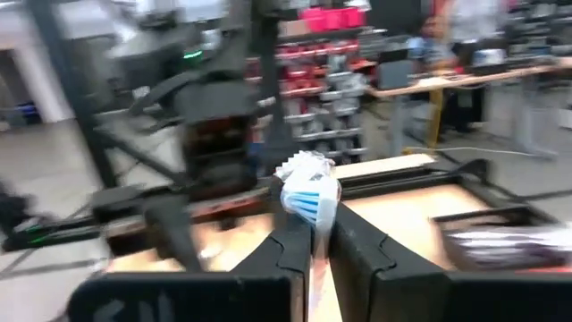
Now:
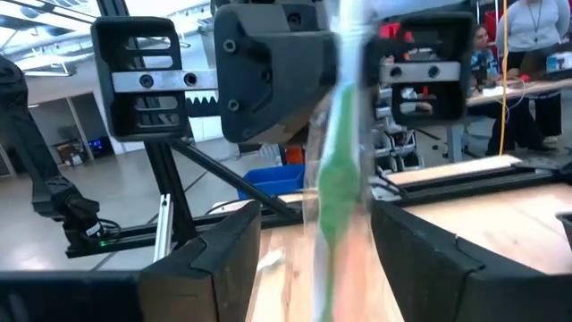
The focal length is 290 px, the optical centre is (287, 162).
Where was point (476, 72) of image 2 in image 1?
[420, 59]
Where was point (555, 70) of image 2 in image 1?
[481, 64]
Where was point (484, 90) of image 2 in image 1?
[422, 80]
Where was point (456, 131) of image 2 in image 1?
[400, 114]
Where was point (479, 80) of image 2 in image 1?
[422, 65]
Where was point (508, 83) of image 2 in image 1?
[445, 73]
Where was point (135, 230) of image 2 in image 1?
[73, 223]
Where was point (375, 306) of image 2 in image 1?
hidden
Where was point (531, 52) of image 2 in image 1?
[466, 45]
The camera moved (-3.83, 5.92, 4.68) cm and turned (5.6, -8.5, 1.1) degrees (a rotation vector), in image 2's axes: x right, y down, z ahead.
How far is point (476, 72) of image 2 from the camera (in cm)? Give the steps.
In image 1: (420, 59)
Lens distortion: small
With the camera's turn undone = (420, 59) rotated by (-5.6, 8.5, -1.1) degrees = (469, 80)
Disparity in y = 80 − 72 = 8 px, too small to triangulate
Estimated depth ≈ 220.4 cm
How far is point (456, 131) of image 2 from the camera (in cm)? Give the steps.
In image 1: (400, 114)
Lens distortion: small
With the camera's turn undone = (400, 114) rotated by (-5.6, 8.5, -1.1) degrees = (450, 138)
Disparity in y = 138 − 131 = 7 px, too small to triangulate
Estimated depth ≈ 231.0 cm
